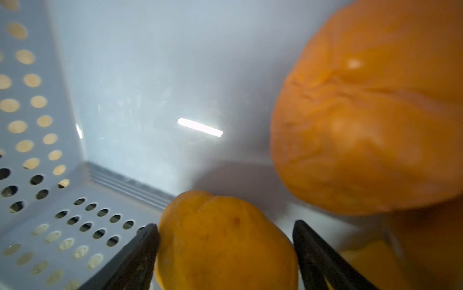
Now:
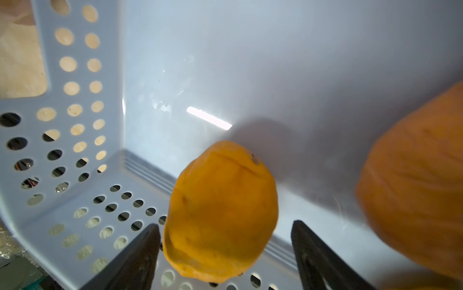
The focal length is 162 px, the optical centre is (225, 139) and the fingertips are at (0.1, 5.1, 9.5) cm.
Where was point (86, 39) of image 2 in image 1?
[17, 55]
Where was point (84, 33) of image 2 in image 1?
[14, 49]
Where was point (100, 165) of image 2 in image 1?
[61, 180]
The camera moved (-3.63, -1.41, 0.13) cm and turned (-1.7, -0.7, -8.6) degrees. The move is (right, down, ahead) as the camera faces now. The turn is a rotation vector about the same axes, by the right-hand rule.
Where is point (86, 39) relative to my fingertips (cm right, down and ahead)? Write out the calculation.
Match in image 1: (17, 55)
Lens distortion: small
Without the rotation = (17, 55) rotated by (1.7, 0.7, 8.6) degrees = (34, 20)
Disparity in x = 34 - 86 = -52 px
Pixels from centre = 34 - 225 = -191 px
Depth = (focal length * move right - pixels from centre * move ahead) / disparity = (162 * (-3.63) - (-191) * 0.13) / (-52) = (-588.06 - (-24.83)) / (-52) = -563.23 / (-52) = 10.8 cm
Right of the camera: about -9.3 cm
Down from the camera: about -6.2 cm
Offset = (right, down, depth) - fingertips = (-9.3, -6.2, 10.8) - (0.1, 5.1, 9.5) = (-9.4, -11.3, 1.3) cm
If I closed now, would that point be between the fingertips? no
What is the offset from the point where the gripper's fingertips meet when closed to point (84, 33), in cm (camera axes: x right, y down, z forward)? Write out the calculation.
Match in image 1: (14, 49)
Lens distortion: small
Without the rotation = (14, 49) rotated by (1.7, 0.7, 8.6) degrees = (31, 13)
Disparity in x = 31 - 84 = -53 px
Pixels from centre = 31 - 225 = -194 px
Depth = (focal length * move right - pixels from centre * move ahead) / disparity = (162 * (-3.63) - (-194) * 0.13) / (-53) = (-588.06 - (-25.22)) / (-53) = -562.84 / (-53) = 10.6 cm
Right of the camera: about -9.3 cm
Down from the camera: about -6.5 cm
Offset = (right, down, depth) - fingertips = (-9.3, -6.5, 10.6) - (0.1, 5.1, 9.5) = (-9.4, -11.6, 1.1) cm
If I closed now, would that point be between the fingertips? no
